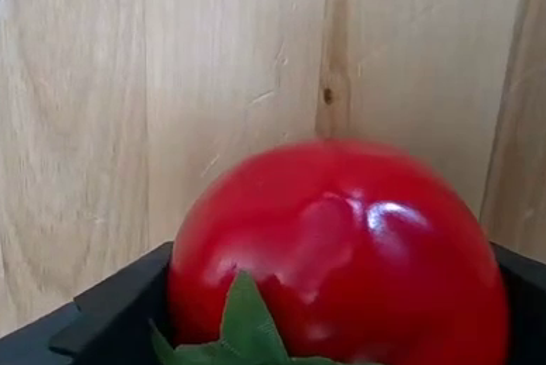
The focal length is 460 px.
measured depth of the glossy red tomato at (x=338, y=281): 7.1 cm.
